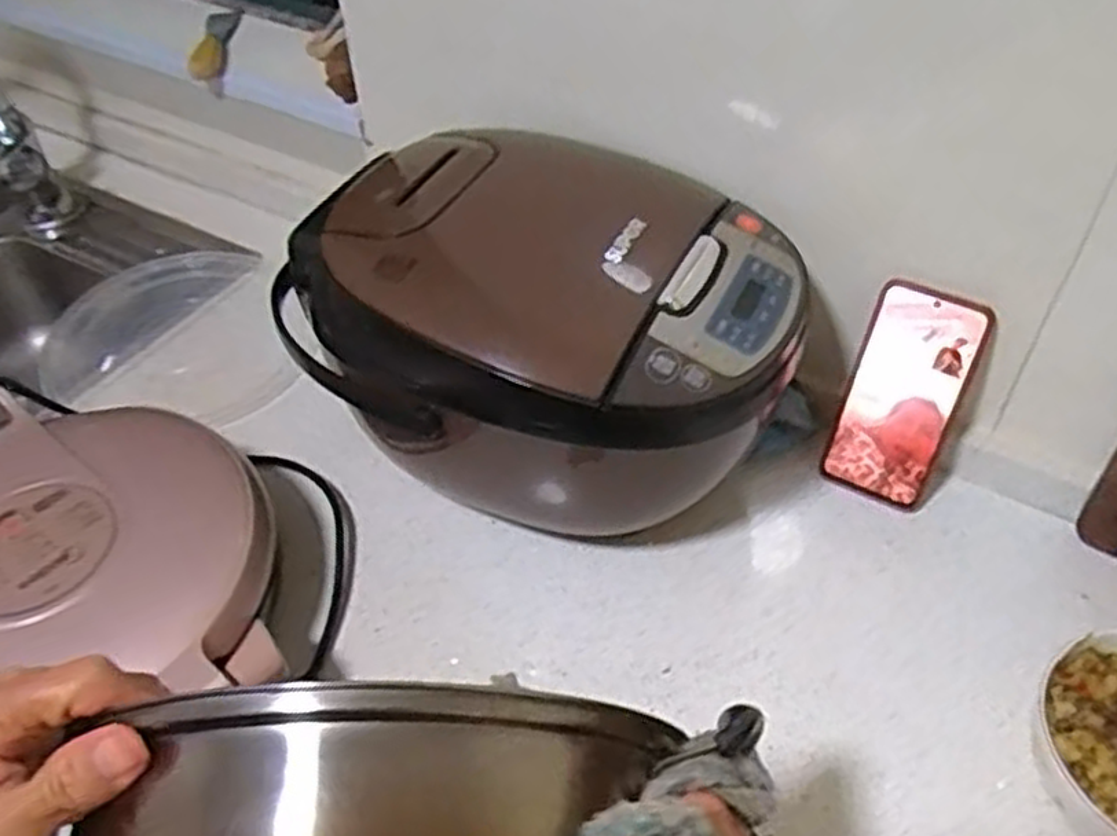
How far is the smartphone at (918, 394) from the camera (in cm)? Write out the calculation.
Edge pixels: (947, 293), (871, 496)
Actual size across the view ≈ 16.2 cm
Size in the image = √((947 - 871)² + (496 - 293)²) = 217 px
Focal length ≈ 930 px
Distance = focal length × actual size / size in the image = 930 × 16.2 / 217 = 69.4 cm
